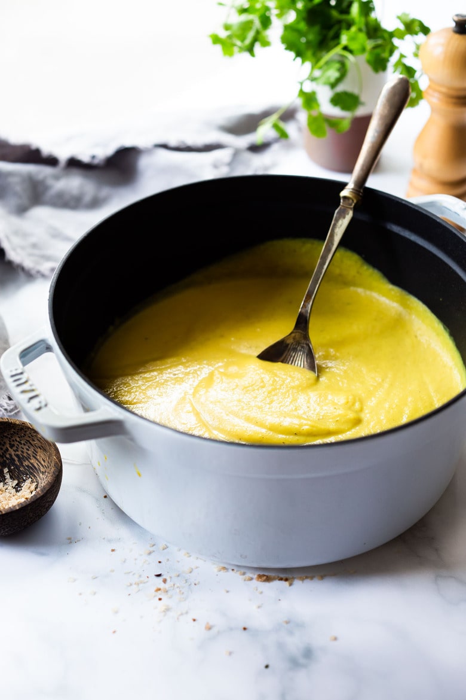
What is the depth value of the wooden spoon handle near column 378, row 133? 0.642 metres
